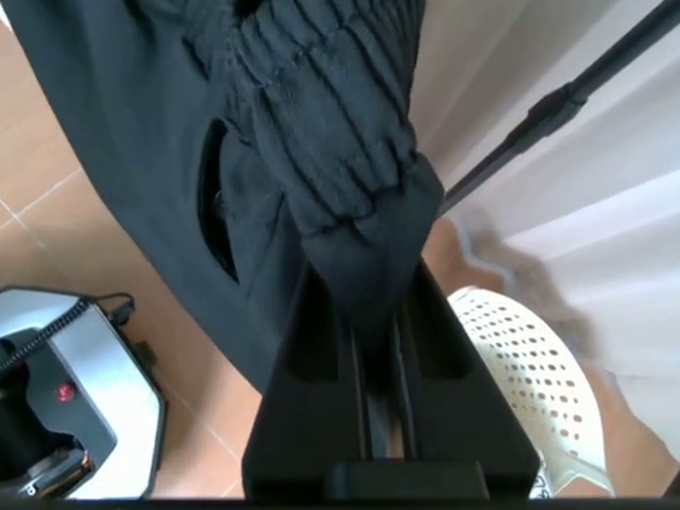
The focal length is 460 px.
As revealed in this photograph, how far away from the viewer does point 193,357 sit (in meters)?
1.133

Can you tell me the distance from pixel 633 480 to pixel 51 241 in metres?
1.725

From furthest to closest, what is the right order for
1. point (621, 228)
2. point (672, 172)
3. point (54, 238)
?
point (54, 238) → point (621, 228) → point (672, 172)

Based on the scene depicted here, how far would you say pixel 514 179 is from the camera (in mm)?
1085

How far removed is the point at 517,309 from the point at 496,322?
0.106m

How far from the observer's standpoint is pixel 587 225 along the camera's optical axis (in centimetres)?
97.7

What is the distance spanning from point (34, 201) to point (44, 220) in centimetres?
5.7

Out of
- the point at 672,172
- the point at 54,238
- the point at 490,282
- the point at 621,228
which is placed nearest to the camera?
the point at 672,172

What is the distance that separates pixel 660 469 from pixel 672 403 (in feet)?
0.893

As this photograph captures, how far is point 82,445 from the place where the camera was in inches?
32.06

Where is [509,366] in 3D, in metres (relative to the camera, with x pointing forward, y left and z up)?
(1.220, -0.446, -0.295)

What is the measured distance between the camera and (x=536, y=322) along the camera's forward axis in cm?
103.6

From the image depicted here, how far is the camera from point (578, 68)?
2.355ft

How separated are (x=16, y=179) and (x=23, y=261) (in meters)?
0.223

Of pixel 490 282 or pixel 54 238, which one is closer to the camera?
pixel 54 238

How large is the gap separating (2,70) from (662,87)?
4.976 feet

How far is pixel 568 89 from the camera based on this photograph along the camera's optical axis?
1.423 feet

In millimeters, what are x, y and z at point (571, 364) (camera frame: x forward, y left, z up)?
(1017, -509, -243)

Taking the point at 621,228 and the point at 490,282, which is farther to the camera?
the point at 490,282

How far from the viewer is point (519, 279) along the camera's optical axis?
1.309 metres

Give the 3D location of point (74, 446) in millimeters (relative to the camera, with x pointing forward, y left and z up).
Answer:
(842, 507, -366)

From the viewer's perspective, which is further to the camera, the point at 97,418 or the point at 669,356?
the point at 669,356

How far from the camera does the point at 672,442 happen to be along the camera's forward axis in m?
1.351
